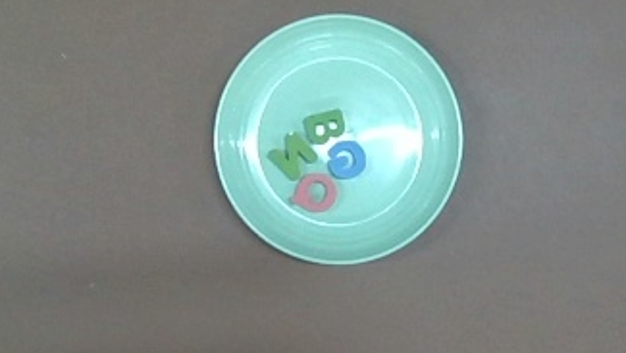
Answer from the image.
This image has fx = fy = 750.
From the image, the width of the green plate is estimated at 7.8 in.
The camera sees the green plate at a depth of 24.0 in.
